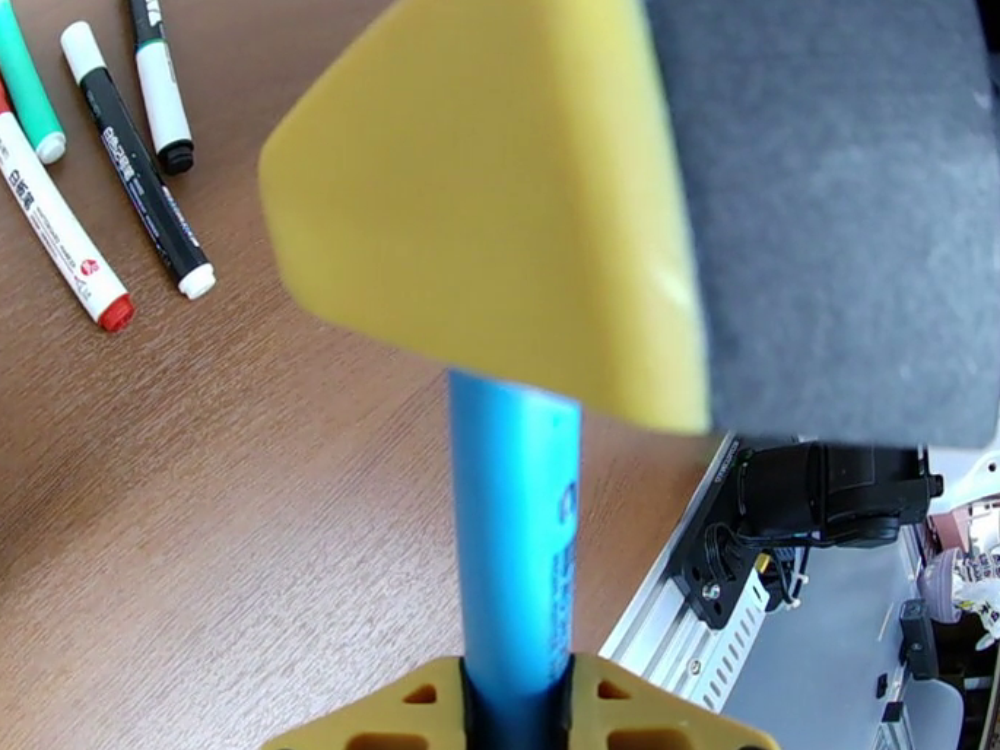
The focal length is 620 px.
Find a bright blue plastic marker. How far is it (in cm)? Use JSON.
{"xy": [514, 434], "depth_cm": 6.2}
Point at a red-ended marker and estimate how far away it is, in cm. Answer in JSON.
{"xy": [92, 280], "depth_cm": 17.2}
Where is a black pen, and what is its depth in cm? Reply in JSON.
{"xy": [174, 240], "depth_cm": 19.7}
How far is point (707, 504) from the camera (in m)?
0.38
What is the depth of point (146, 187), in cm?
19.1
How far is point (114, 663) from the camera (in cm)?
15.9
